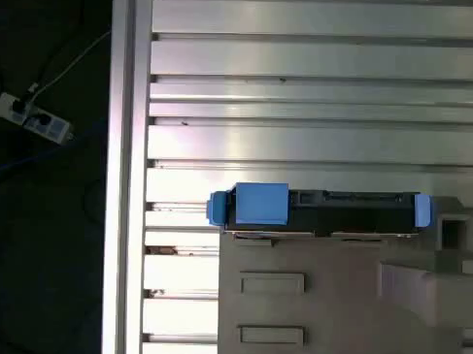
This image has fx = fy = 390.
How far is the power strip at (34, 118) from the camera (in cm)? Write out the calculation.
Actual span ≈ 7.4 cm
Opposite edges: (29, 130), (39, 108)
Span in pixels = √((39 - 29)² + (130 - 108)²) = 24 px
Depth = focal length × actual span / span in pixels = 390 × 7.4 / 24 = 120.2 cm
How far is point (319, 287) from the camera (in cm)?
34.1
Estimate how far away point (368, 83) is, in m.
0.357
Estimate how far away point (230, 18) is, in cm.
35.9
